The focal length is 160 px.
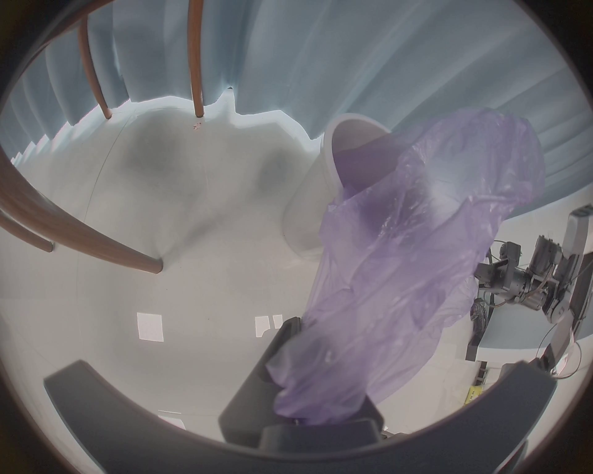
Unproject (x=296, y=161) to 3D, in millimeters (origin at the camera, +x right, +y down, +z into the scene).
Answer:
(0, -220, 436)

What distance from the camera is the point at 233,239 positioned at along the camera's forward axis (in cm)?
32.8

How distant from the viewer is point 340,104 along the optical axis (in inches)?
12.65

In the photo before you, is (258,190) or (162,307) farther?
(258,190)

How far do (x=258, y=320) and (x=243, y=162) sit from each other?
376 millimetres

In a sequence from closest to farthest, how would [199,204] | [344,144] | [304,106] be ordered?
[344,144], [199,204], [304,106]

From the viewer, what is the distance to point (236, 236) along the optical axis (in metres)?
0.33

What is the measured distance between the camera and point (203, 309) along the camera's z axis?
0.903 ft

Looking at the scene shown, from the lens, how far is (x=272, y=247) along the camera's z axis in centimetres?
35.6

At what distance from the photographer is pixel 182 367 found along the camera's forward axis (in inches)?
8.89

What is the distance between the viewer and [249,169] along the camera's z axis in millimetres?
375

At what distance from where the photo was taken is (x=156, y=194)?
278mm

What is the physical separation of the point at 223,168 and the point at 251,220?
0.501ft

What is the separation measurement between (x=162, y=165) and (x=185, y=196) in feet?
0.37

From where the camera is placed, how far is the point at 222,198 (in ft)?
1.10

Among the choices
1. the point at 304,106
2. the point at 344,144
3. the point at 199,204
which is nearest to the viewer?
the point at 344,144

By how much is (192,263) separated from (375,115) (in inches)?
23.81

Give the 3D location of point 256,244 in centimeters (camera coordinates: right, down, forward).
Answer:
(-8.8, 1.5, 34.4)

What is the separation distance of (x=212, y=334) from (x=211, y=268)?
13.8 centimetres

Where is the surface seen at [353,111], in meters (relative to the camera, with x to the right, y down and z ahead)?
(0.177, -0.394, 0.404)

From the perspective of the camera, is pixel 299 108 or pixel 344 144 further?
pixel 299 108

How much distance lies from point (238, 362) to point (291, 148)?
561mm

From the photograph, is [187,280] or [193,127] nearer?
[187,280]
